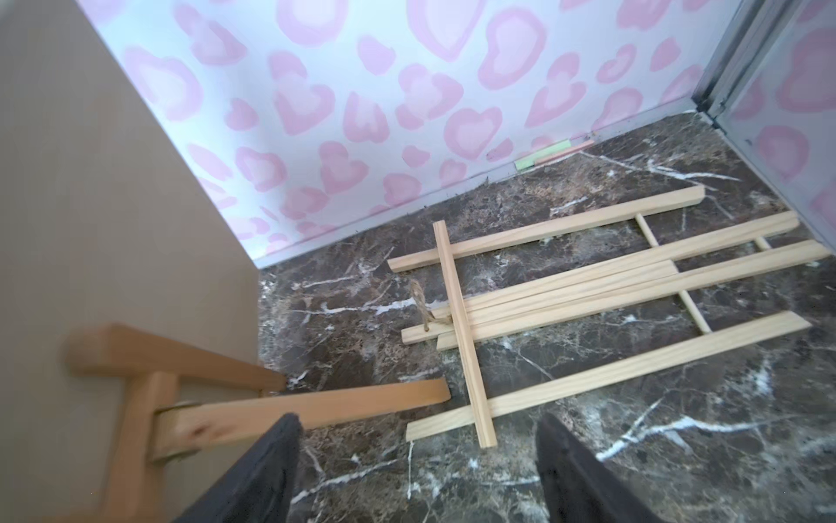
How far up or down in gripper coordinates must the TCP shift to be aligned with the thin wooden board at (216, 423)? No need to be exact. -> down 5 centimeters
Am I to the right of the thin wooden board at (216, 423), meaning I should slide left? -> yes
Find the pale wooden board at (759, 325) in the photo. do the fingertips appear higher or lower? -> lower
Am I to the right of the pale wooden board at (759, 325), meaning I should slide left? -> no
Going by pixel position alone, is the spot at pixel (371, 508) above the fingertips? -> no
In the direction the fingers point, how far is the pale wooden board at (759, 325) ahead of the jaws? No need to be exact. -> around 14 centimeters
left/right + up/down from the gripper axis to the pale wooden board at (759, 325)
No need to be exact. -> right 28 centimeters, down 6 centimeters
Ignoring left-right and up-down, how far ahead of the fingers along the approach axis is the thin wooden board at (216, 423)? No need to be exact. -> around 4 centimeters
